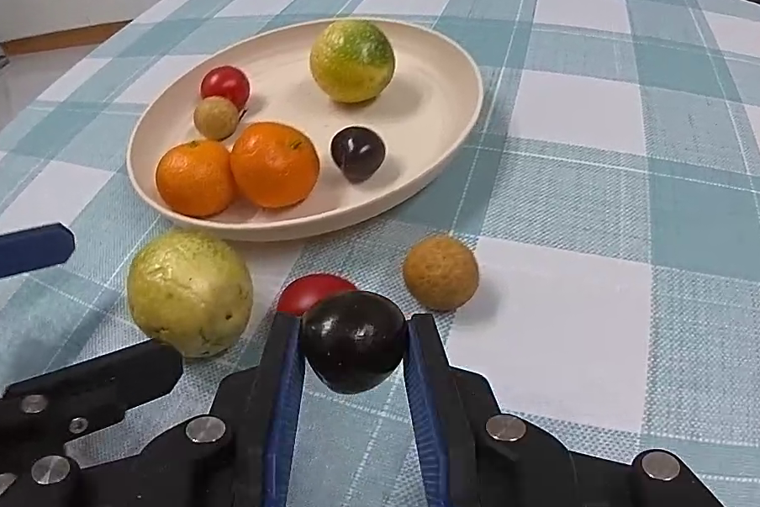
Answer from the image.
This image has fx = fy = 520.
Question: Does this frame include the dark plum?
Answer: yes

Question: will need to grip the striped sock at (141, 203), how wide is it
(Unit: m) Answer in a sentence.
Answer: There isn't a striped sock in this view.

